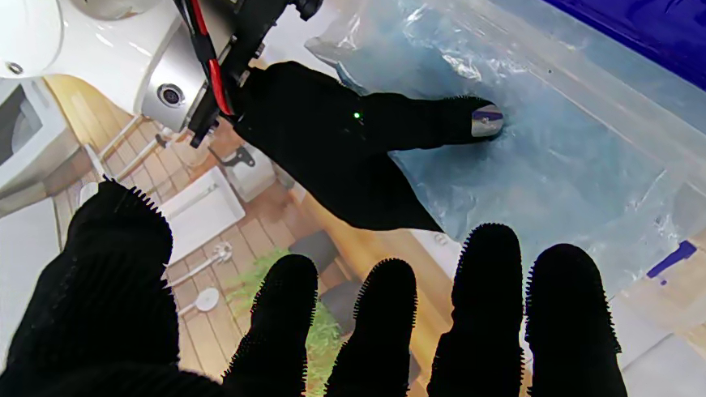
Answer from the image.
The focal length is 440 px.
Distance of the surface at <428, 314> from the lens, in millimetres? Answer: 468 millimetres
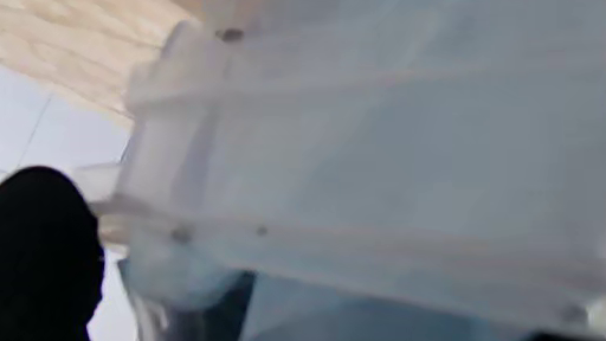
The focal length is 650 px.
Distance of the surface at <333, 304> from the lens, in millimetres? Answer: 96 millimetres
